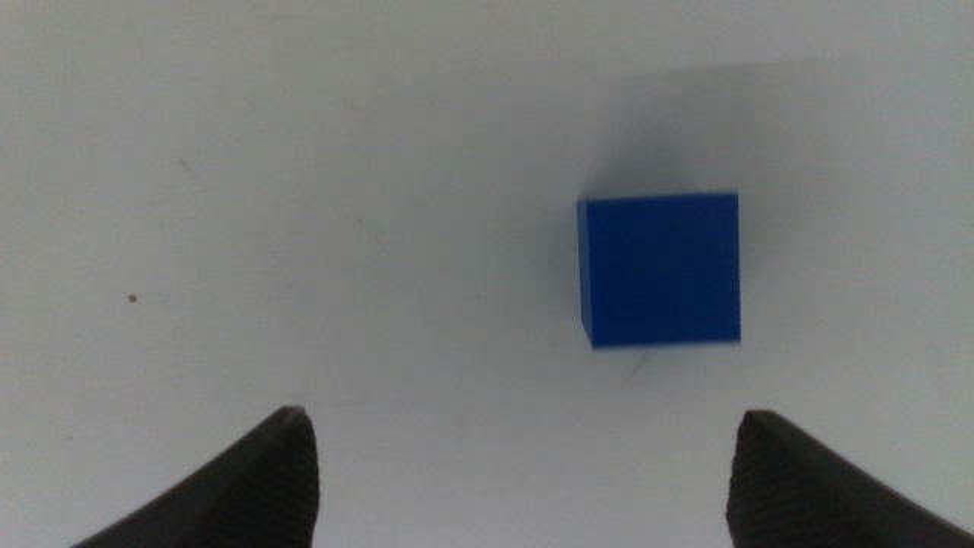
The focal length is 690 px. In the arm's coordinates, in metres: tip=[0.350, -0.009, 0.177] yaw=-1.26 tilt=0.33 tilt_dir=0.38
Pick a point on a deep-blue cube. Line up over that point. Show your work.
Deep-blue cube: at (661, 267)
Where the gripper would land: (511, 347)
Offset right in the picture ≈ 0.049 m
Offset up in the picture ≈ 0.034 m
Picture right, in the arm's axes = (cos(yaw), sin(yaw)) = (cos(-1.26), sin(-1.26)) = (0.306, -0.952)
Picture up, in the arm's axes = (-sin(yaw), cos(yaw)) = (0.952, 0.306)
Move = offset right × picture right + offset up × picture up = 0.049 × (0.306, -0.952) + 0.034 × (0.952, 0.306) = (0.047, -0.036) m
New position = tip + move = (0.350, -0.009) + (0.047, -0.036) = (0.397, -0.045) m
Distance to move = √(0.047² + (-0.036)²) = 0.059 m
Lined up already (within 0.02 m)? 0.059 ≥ 0.02, so no
